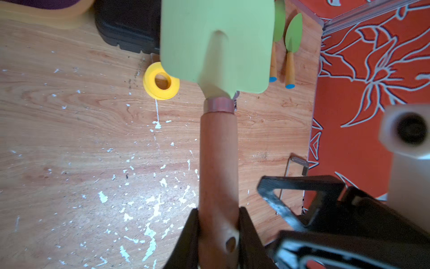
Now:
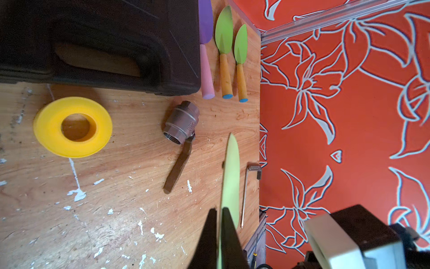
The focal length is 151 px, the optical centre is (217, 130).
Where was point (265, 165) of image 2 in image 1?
[316, 166]
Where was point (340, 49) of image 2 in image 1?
out of view
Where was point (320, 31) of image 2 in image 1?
[407, 9]
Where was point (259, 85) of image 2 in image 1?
[315, 77]
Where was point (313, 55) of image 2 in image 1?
[394, 39]
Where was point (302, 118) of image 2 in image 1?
[371, 115]
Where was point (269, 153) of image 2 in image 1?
[321, 152]
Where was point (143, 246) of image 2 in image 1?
[188, 179]
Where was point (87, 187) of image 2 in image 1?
[162, 122]
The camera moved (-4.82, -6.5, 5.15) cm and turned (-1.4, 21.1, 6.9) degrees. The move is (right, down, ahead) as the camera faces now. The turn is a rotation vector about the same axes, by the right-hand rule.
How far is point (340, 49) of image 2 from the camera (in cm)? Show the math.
Match in image 1: out of view, so can't triangulate
Estimated depth ≈ 50.1 cm
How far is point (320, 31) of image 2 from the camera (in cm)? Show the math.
Match in image 1: (407, 9)
Lens distortion: small, but non-square pixels can throw off triangulation
Estimated depth ≈ 53.1 cm
